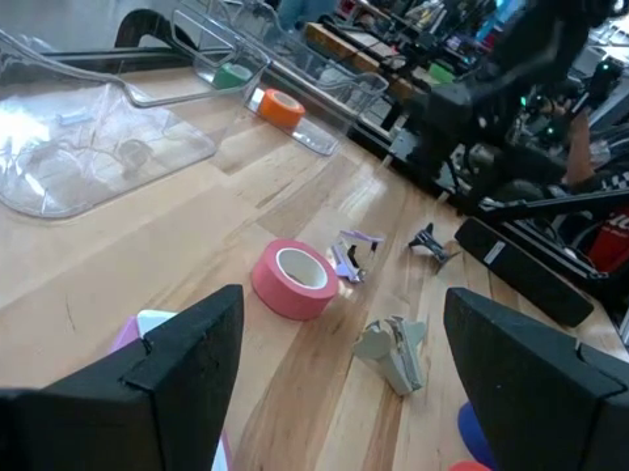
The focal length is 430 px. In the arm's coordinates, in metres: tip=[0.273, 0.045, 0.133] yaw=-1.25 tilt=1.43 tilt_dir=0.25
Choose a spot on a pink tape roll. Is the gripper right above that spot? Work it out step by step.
Pink tape roll: pixel (295, 279)
Going straight down, the gripper lands: below the picture
Offset right in the picture: about 0.036 m
Offset up in the picture: about 0.184 m
Picture right, in the arm's axes = (cos(yaw), sin(yaw)) = (cos(-1.25), sin(-1.25)) = (0.315, -0.949)
Picture up, in the arm's axes = (-sin(yaw), cos(yaw)) = (0.949, 0.315)
Move = offset right * picture right + offset up * picture up = 0.036 * (0.315, -0.949) + 0.184 * (0.949, 0.315) = (0.186, 0.024) m
New position = tip + move = (0.273, 0.045) + (0.186, 0.024) = (0.459, 0.069) m
Length of the move = sqrt(0.186^2 + 0.024^2) = 0.188 m
Lined up (within 0.02 m)? 0.188 >= 0.02, so no
